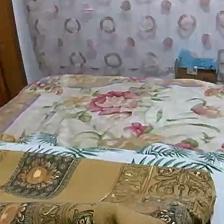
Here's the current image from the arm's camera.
Which is nearer to us in this shot, the point at x=145, y=49 or the point at x=144, y=121? -> The point at x=144, y=121, I think.
please estimate depth for the flowered bedspread at x=137, y=120 -> Somewhere near 39.8 in.
I want to know how far the point at x=163, y=14 is from the flowered bedspread at x=137, y=120. -> Best guess: 48.7 in.
At what distance from the camera does the point at x=23, y=129 appear? -> Around 39.5 in.
How far is the point at x=65, y=126 located from the point at x=145, y=49? -> About 49.9 in apart.
